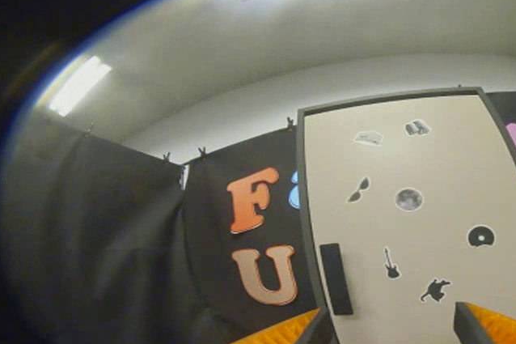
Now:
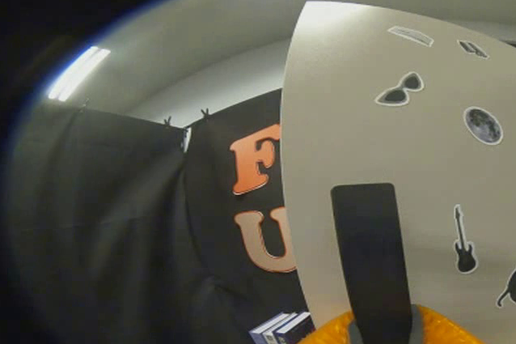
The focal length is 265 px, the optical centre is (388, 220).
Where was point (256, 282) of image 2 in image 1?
[252, 314]
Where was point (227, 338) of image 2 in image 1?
out of view
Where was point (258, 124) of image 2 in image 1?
[253, 166]
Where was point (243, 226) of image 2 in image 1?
[240, 262]
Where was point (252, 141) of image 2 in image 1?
[248, 183]
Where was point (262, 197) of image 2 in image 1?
[257, 237]
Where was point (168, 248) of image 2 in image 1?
[168, 278]
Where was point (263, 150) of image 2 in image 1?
[258, 192]
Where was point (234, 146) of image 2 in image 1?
[230, 187]
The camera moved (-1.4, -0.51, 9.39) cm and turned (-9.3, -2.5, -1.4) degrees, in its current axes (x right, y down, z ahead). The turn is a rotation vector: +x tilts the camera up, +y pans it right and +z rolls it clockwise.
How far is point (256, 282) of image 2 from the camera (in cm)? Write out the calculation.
Same point in image 1: (252, 314)
Lens distortion: too large to triangulate
Depth by eye ~ 92.2 cm
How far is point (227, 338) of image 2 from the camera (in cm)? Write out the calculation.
Same point in image 1: out of view, so can't triangulate
Depth by eye ~ 87.2 cm
